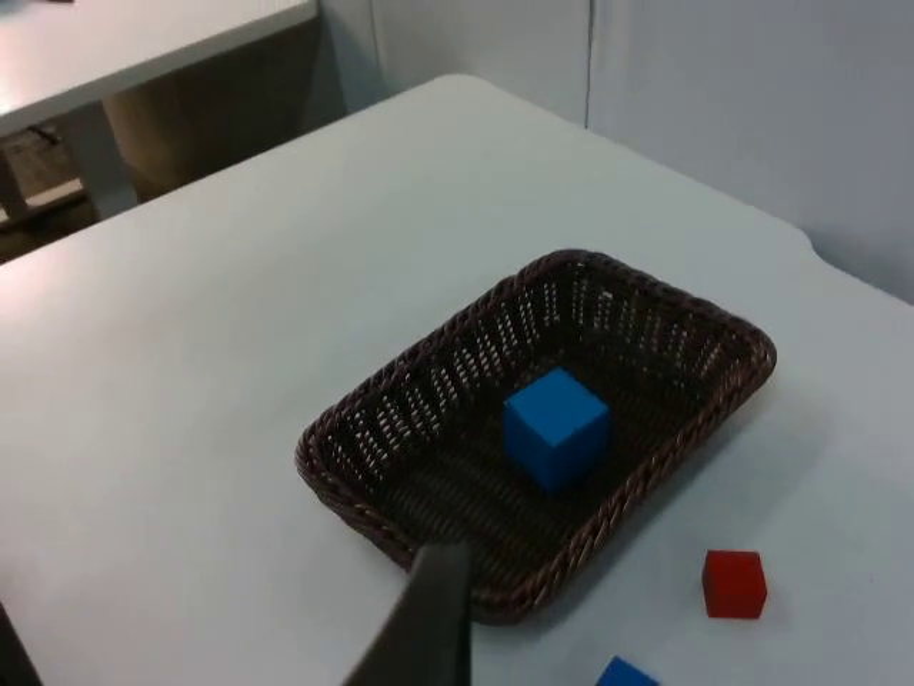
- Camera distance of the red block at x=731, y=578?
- approx. 502 mm
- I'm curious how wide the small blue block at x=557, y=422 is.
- approx. 69 mm
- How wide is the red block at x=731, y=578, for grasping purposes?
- approx. 34 mm
